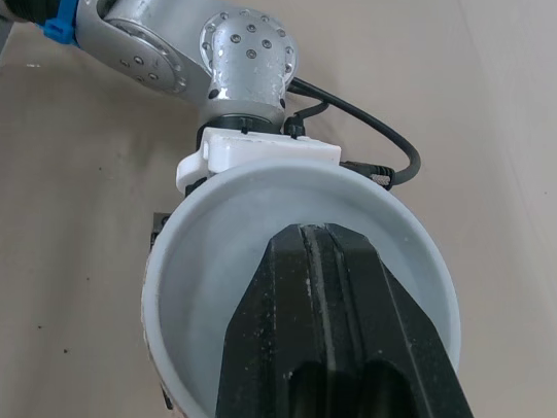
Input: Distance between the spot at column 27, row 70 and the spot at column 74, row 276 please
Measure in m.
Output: 0.140 metres
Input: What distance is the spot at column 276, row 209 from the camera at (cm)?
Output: 10.4 centimetres
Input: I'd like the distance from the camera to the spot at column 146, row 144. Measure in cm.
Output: 24.6 centimetres
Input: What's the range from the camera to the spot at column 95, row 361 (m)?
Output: 0.193 metres
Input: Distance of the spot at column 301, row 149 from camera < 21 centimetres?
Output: yes
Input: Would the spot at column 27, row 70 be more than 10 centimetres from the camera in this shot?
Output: yes
